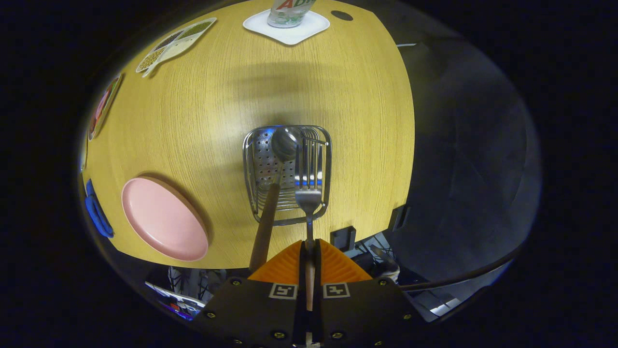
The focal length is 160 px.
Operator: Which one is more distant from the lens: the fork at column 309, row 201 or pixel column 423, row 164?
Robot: pixel column 423, row 164
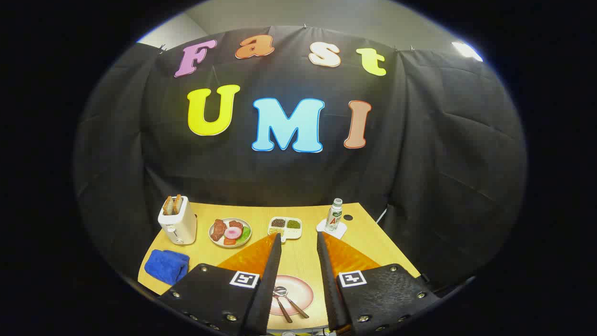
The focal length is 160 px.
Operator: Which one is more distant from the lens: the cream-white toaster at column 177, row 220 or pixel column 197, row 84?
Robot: pixel column 197, row 84
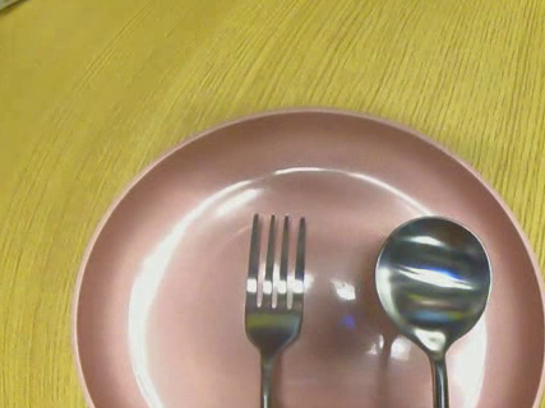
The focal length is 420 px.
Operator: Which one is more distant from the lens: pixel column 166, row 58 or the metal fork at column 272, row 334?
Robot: pixel column 166, row 58
